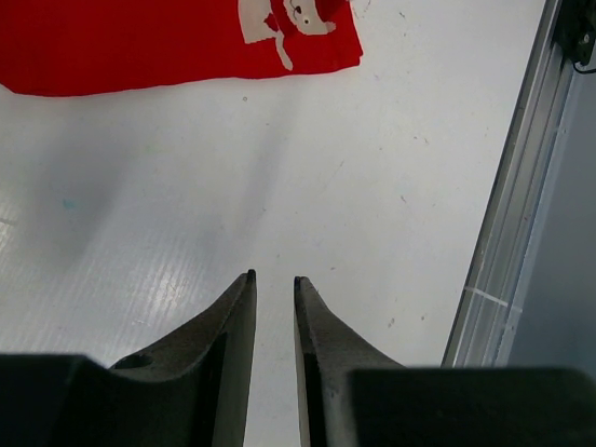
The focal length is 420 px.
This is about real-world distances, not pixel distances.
Can you estimate how far the point at <146, 274> is from the point at <276, 281>? A rough figure will do. -> 9 centimetres
Please tell me whether the point at <570, 336> or the point at <21, 19> is farther from the camera. -> The point at <570, 336>
Depth reading at the point at <276, 281>? A rough figure will do. -> 31 centimetres
What's the camera depth reading for the point at <146, 274>? A rough figure will do. -> 26 centimetres
Estimate the extra distance from the camera to the point at <451, 213> compared with the point at <26, 346>. A rough figure will do. -> 18 centimetres
What depth would a depth sensor at the camera report for the point at <405, 354>? A rough figure will do. -> 38 centimetres
how far is it the point at <405, 354> to the point at <570, 336>
A rough figure will do. -> 30 centimetres
